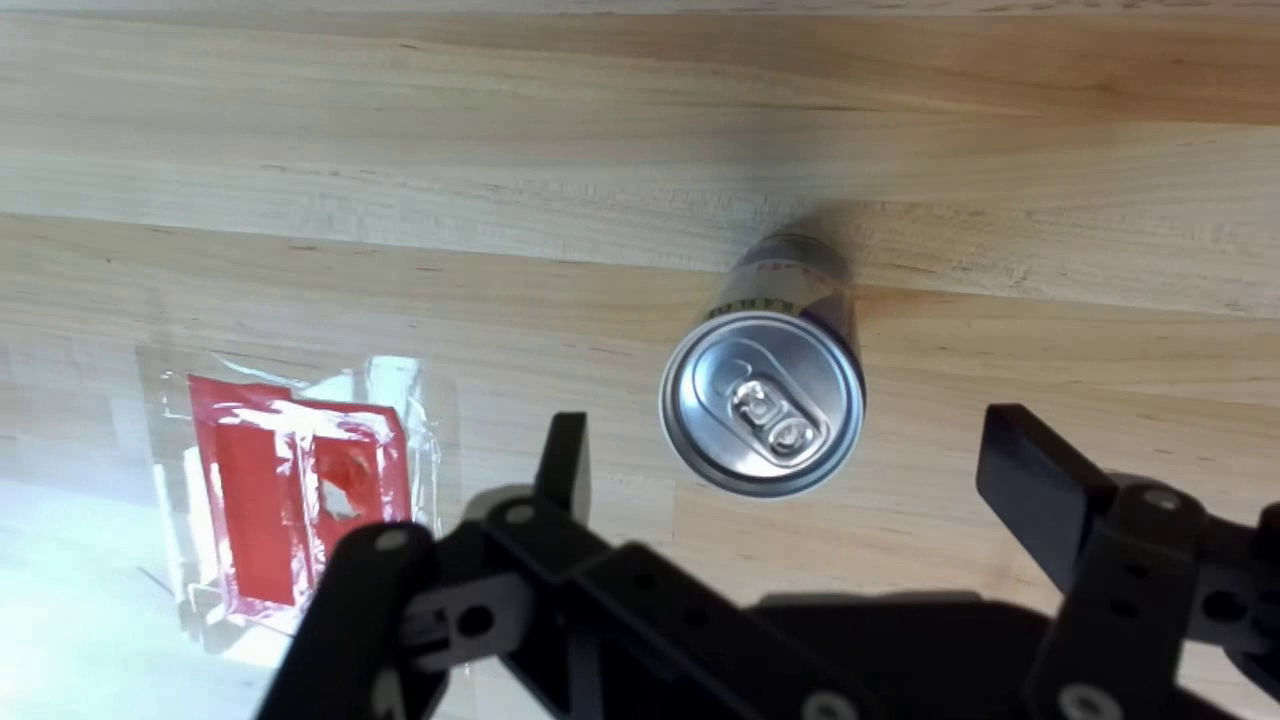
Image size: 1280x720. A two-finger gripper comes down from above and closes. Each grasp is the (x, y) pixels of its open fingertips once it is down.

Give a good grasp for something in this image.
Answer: [[648, 334], [896, 406]]

